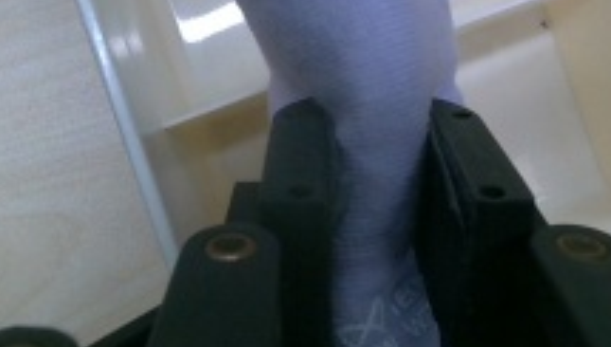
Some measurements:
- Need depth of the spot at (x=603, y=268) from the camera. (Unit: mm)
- Around 69 millimeters
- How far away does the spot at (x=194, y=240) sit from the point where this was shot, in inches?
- Around 2.9 inches
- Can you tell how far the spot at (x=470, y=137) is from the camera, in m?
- Around 0.089 meters
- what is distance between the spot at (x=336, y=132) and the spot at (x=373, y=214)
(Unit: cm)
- Around 1.3 centimeters
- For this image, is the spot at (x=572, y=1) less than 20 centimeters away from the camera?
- Yes
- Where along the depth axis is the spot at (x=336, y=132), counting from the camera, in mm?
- Around 92 millimeters
